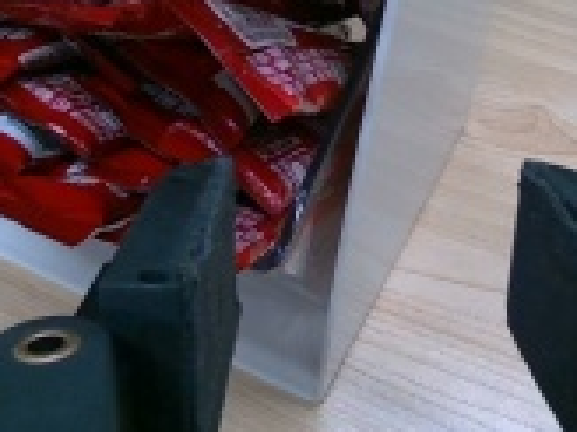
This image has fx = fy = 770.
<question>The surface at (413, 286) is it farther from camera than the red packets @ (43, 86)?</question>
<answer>Yes.</answer>
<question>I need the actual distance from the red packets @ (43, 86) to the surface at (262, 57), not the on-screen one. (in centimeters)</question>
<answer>I get 4.9 cm.</answer>
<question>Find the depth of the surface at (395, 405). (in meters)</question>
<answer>It's 0.210 m away.</answer>
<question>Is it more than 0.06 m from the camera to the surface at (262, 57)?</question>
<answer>Yes.</answer>
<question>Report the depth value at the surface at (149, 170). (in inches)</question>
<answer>Estimated at 5.8 in.</answer>
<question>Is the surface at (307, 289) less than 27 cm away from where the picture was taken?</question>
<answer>Yes.</answer>
